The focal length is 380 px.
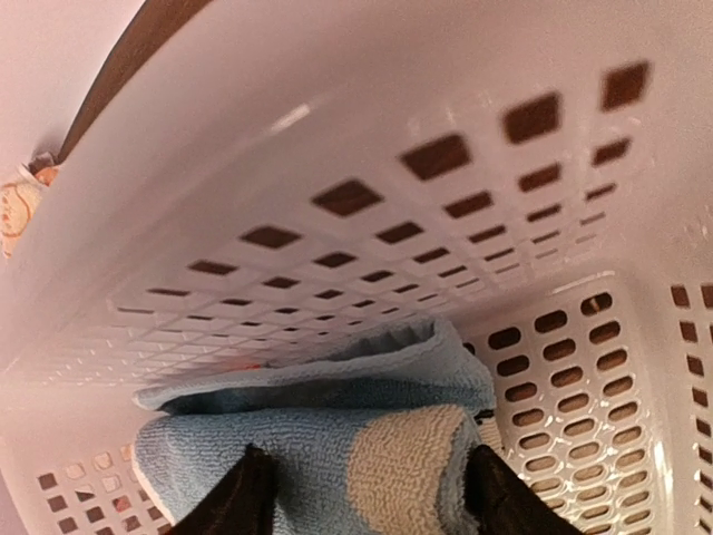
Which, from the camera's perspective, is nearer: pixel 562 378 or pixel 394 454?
pixel 394 454

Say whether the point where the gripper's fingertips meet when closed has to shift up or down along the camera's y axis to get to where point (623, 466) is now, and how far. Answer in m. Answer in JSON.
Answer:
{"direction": "down", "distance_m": 0.018}

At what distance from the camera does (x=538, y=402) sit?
0.110 metres

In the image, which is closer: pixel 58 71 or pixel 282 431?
pixel 282 431

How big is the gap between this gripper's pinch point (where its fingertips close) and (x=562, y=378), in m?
0.067

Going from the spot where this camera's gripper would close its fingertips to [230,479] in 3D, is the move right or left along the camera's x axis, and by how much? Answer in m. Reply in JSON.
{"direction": "left", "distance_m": 0.030}

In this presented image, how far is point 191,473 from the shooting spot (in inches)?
3.80

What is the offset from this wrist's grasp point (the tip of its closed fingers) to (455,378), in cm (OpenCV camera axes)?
(2.4, -2.4, 0.6)

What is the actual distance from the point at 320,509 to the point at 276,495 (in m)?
0.013

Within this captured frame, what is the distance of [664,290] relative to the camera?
0.091 m

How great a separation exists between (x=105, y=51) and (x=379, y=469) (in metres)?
0.340

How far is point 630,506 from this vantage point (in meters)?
0.097

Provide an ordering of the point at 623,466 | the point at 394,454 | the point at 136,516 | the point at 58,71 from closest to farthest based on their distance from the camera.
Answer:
the point at 394,454, the point at 623,466, the point at 136,516, the point at 58,71

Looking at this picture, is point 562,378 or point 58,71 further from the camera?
point 58,71

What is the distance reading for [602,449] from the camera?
0.104 m

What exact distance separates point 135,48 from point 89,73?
0.076 m

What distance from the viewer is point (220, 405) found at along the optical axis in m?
0.114

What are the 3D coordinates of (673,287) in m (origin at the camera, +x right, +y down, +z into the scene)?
(0.096, 0.007, 0.089)

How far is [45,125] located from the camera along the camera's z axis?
23.7 cm

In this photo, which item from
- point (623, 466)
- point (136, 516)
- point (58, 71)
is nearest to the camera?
point (623, 466)

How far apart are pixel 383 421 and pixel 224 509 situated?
3.9 cm

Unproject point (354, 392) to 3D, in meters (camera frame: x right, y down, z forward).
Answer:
(-0.002, 0.035, 0.100)

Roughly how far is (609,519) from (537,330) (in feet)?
0.286

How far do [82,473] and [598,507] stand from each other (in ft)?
0.689

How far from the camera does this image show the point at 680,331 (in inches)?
3.58

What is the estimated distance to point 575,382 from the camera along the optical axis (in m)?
0.105

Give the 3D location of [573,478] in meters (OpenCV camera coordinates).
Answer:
(0.077, 0.078, 0.108)
